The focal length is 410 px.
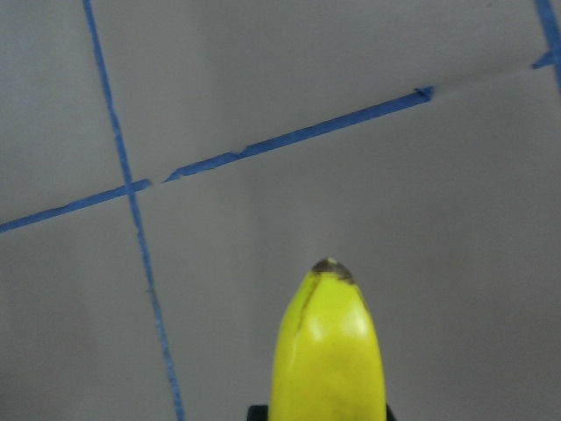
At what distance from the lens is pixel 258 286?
1.251 feet

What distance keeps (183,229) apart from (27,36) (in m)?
0.302

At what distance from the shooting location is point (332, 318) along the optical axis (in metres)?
0.128

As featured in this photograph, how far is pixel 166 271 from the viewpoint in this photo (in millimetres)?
415

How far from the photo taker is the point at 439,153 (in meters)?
0.323

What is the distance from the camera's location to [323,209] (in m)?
0.357

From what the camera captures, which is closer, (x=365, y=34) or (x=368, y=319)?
(x=368, y=319)

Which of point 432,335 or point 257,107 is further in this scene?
point 257,107

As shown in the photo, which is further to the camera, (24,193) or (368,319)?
(24,193)

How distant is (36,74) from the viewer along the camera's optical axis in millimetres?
465

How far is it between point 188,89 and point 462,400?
1.203ft

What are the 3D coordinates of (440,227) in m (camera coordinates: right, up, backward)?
(0.127, -0.015, -0.325)

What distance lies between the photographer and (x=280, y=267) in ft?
1.223

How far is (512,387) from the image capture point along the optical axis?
312 mm

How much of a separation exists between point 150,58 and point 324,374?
38.3 cm

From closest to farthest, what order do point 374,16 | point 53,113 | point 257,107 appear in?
point 374,16
point 257,107
point 53,113

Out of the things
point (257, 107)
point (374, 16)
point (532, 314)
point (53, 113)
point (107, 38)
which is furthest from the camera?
point (53, 113)

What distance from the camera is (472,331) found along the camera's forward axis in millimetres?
320

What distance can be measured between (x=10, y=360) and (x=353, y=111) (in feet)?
1.662

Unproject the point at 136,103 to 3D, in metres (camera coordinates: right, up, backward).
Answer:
(-0.150, 0.110, -0.419)

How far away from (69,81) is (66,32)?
0.179ft

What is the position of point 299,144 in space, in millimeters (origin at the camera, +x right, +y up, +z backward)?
(16, 58, -362)

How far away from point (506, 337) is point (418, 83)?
0.210 m
